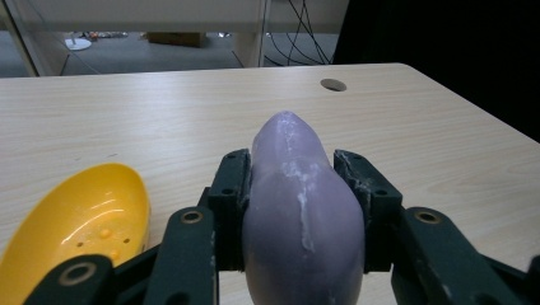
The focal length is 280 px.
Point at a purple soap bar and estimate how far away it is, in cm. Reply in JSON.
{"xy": [302, 231], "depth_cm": 6.3}
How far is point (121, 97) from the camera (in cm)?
39.4
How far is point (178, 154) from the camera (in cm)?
31.6
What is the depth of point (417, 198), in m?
0.314
